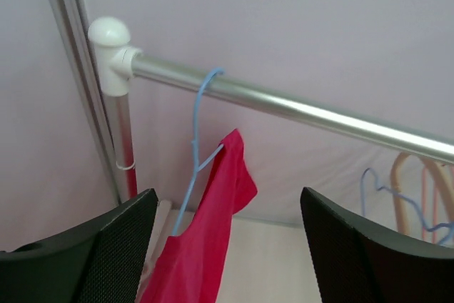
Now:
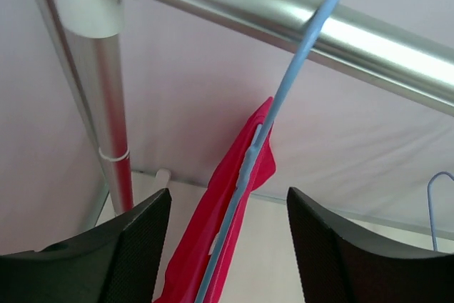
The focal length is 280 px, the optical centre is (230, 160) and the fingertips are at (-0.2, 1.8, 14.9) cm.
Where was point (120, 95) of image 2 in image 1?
[128, 124]
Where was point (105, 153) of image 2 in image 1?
[120, 164]
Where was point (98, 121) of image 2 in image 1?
[116, 142]
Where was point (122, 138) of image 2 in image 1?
[130, 153]
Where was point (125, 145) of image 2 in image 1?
[133, 158]
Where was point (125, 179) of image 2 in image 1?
[132, 185]
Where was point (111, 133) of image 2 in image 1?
[123, 148]
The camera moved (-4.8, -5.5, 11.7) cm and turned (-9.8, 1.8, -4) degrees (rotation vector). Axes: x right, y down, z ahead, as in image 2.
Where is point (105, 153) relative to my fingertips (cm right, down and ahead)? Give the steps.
Match in image 1: (120, 164)
Lens distortion: small
With the camera's turn undone = (120, 164) rotated by (9.8, -1.8, 4) degrees = (110, 107)
Parallax in y = 107 − 153 = -46 px
Pixels from centre = 107 − 160 = -53 px
Depth = (focal length × move down − pixels from centre × move ahead) ÷ parallax = (280 × (-5.5) − (-53) × 11.7) ÷ (-46) = (-1540 − (-620.1)) ÷ (-46) = -919.9 ÷ (-46) = 20.0 cm
Right of the camera = (x − centre x) × depth ÷ focal length = (105 − 230) × 20.0 ÷ 280 = -8.9 cm
Down from the camera = (y − centre y) × depth ÷ focal length = (153 − 160) × 20.0 ÷ 280 = -0.5 cm
Offset = (right, down, depth) − fingertips = (-8.9, -0.5, 20.0) − (-0.2, 1.8, 14.9) = (-8.7, -2.3, 5.1) cm
Would the fingertips close on that exact spot? no
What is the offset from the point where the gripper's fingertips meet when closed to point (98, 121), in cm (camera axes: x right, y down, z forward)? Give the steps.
Match in image 1: (116, 142)
Lens distortion: small
With the camera's turn undone = (116, 142) rotated by (9.8, -1.8, 4) degrees = (105, 84)
Parallax in y = 84 − 121 = -37 px
Pixels from centre = 84 − 160 = -76 px
Depth = (focal length × move down − pixels from centre × move ahead) ÷ parallax = (280 × (-5.5) − (-76) × 11.7) ÷ (-37) = (-1540 − (-889.2)) ÷ (-37) = -650.8 ÷ (-37) = 17.6 cm
Right of the camera = (x − centre x) × depth ÷ focal length = (98 − 230) × 17.6 ÷ 280 = -8.3 cm
Down from the camera = (y − centre y) × depth ÷ focal length = (121 − 160) × 17.6 ÷ 280 = -2.5 cm
Offset = (right, down, depth) − fingertips = (-8.3, -2.5, 17.6) − (-0.2, 1.8, 14.9) = (-8.1, -4.3, 2.7) cm
Would the fingertips close on that exact spot? no
